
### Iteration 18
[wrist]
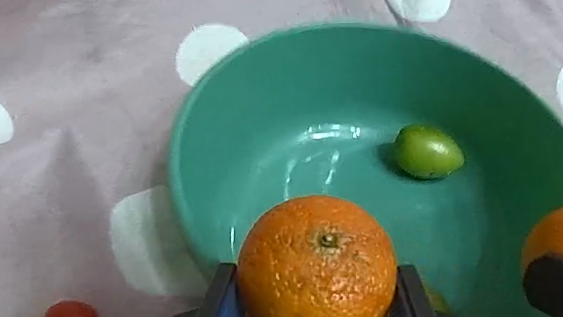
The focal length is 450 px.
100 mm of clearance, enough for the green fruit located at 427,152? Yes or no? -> Yes

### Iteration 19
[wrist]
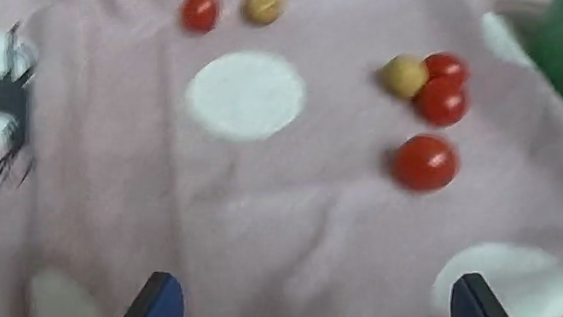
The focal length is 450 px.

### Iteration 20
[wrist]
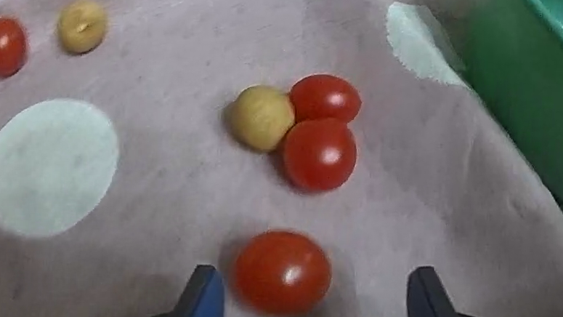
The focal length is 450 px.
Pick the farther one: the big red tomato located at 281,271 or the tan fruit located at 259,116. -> The tan fruit
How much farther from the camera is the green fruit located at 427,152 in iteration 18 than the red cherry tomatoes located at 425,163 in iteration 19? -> 51 mm
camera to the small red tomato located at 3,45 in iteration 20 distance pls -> Around 172 mm
